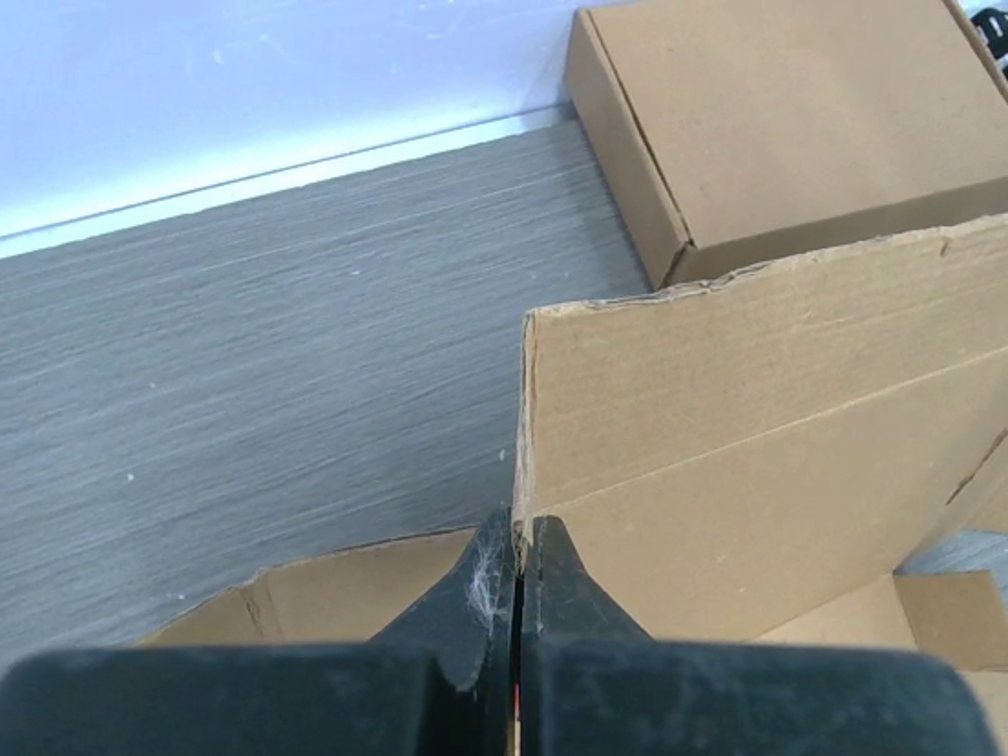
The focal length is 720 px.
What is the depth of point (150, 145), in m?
0.412
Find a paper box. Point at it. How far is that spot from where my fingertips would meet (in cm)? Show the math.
Where the fingertips would meet: at (512, 523), depth ≈ 14.9 cm
Paper box: at (764, 128), depth ≈ 43.1 cm
Forward = object depth - fingertip depth = 43.1 - 14.9 = 28.2 cm
Right of the fingertips ≈ 14.9 cm
Down from the fingertips ≈ -20.7 cm
Total distance = √(forward² + right² + down²) = √(28.2² + 14.9² + (-20.7)²) = 38.0 cm
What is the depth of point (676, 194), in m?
0.408
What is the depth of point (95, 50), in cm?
35.4
